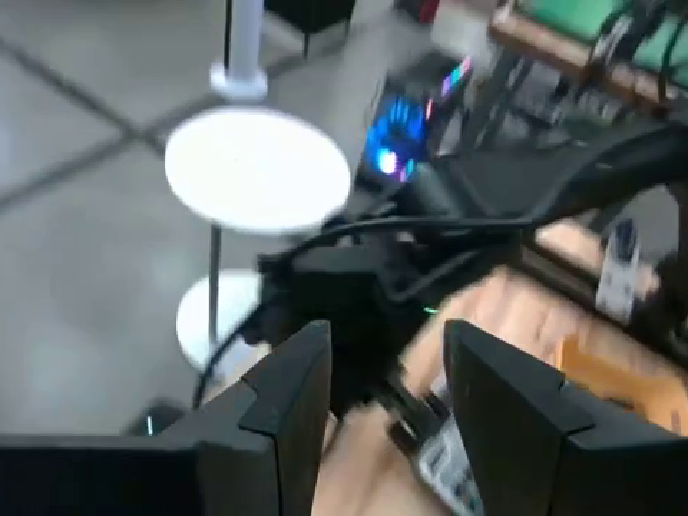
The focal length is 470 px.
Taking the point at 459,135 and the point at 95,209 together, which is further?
the point at 459,135

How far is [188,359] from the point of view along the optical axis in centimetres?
138.3

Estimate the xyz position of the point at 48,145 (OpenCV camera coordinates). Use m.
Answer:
(-1.197, -0.455, 1.885)

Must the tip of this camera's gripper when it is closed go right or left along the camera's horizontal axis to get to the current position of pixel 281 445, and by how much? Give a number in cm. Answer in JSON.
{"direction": "left", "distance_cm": 2.0}

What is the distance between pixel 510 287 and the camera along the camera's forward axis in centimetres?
67.0

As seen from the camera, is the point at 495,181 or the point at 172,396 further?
the point at 172,396

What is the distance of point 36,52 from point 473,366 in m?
2.88

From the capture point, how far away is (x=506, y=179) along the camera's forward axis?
29.3 cm

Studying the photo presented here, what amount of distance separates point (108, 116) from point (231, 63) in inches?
27.50

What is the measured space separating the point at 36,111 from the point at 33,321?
3.645ft

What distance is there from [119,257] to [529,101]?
2319 mm

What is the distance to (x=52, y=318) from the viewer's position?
138.9 centimetres

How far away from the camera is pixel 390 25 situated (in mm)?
3617

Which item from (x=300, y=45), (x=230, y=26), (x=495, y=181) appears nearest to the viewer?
(x=495, y=181)

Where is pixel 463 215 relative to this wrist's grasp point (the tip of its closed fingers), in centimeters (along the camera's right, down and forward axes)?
(5.9, -4.5, 16.5)

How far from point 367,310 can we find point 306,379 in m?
0.23

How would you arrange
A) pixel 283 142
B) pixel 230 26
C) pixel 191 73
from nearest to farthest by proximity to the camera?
pixel 283 142, pixel 230 26, pixel 191 73

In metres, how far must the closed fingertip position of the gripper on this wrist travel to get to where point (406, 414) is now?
0.30

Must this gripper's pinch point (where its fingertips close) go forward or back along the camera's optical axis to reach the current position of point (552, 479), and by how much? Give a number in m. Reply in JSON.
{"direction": "back", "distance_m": 0.047}

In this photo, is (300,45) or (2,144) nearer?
(2,144)

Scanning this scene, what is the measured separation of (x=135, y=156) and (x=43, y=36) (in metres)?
1.09

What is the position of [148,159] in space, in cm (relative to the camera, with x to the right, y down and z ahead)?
(-81.8, -41.1, 195.3)

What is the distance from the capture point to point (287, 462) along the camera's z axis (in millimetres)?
63

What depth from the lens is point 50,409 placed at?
1.22 metres

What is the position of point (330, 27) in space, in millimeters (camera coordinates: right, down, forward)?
(-94, -1593, 3219)

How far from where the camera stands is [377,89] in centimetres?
288.1

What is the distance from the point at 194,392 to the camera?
133.5 centimetres
